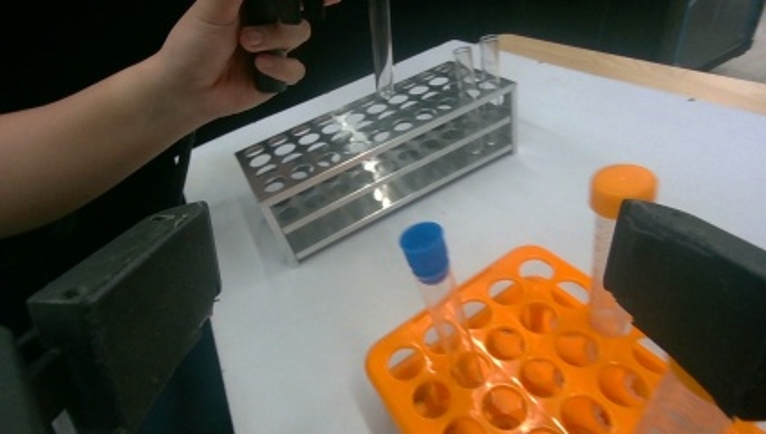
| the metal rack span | 24 cm |
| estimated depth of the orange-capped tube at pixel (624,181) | 14 cm |
